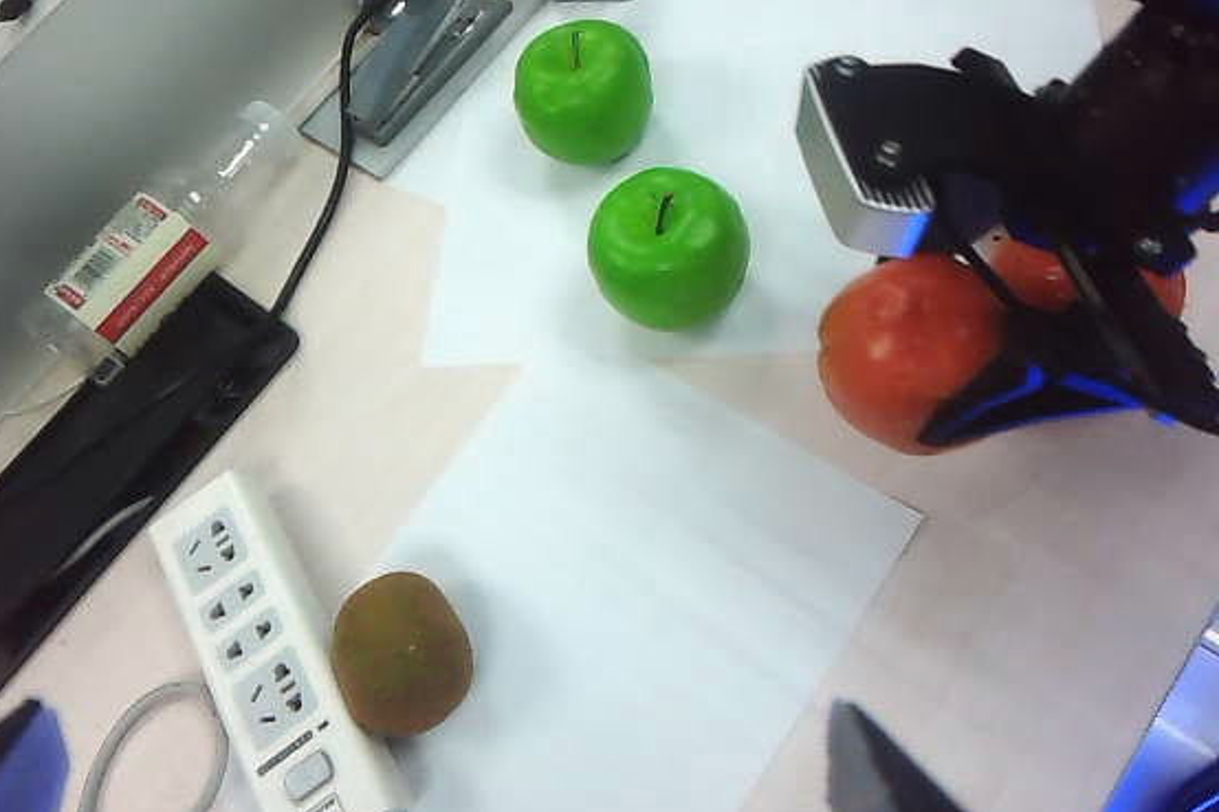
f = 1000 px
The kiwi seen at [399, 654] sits 43.6 centimetres from the camera.
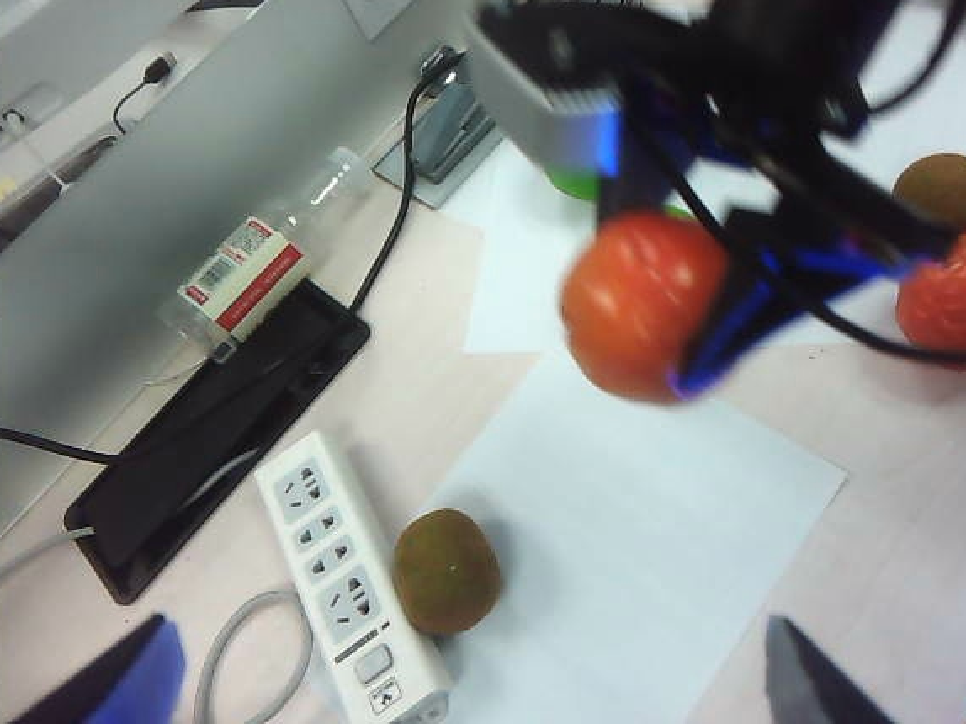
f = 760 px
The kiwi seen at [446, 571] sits 43.6 centimetres from the camera.
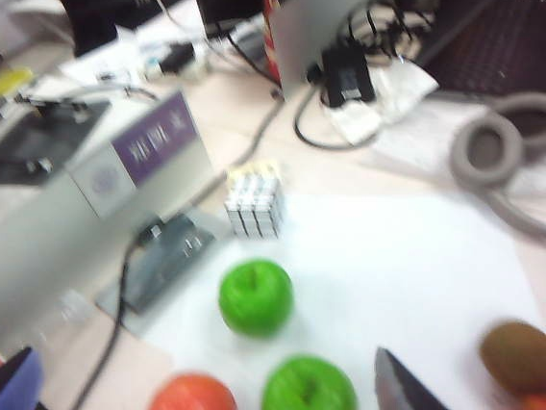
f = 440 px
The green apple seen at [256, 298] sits 42.3 centimetres from the camera.
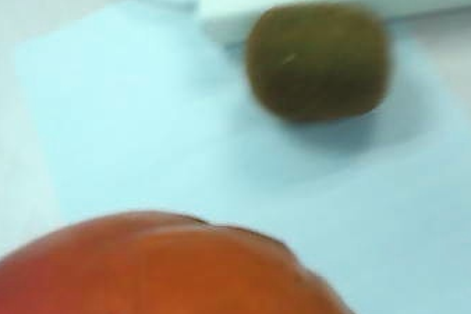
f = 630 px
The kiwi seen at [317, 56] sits 28.6 centimetres from the camera.
